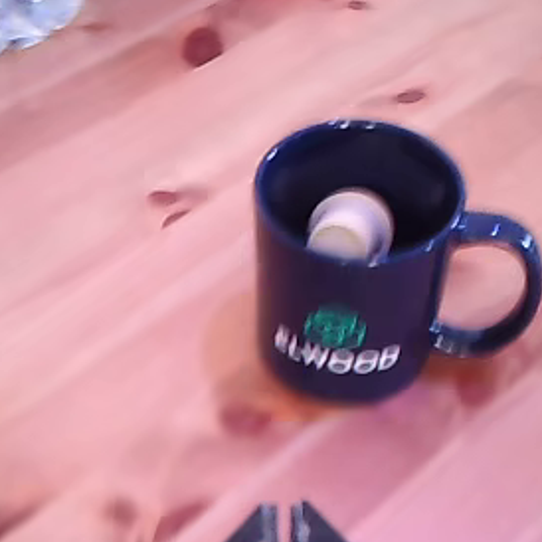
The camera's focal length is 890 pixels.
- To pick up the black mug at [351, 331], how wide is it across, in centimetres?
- About 11.1 cm.
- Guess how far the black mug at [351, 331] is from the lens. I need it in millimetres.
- About 354 mm.
